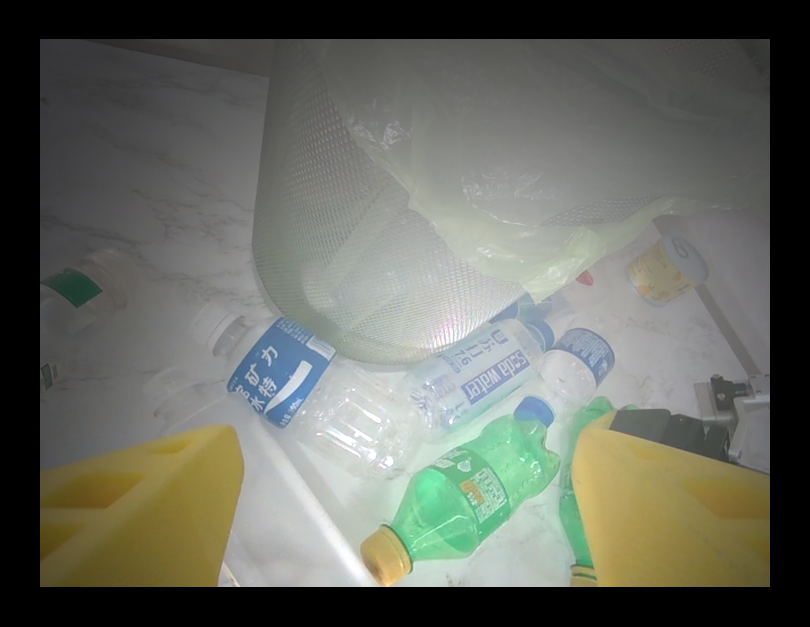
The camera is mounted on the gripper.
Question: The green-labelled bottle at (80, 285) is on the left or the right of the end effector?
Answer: left

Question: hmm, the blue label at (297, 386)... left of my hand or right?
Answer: left

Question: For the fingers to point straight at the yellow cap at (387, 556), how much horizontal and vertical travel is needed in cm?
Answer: left: 1.2 cm, down: 18.4 cm

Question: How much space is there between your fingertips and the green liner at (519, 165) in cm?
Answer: about 9.4 cm

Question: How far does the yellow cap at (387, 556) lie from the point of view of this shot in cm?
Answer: about 26.3 cm

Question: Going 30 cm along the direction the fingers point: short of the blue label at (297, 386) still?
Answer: no

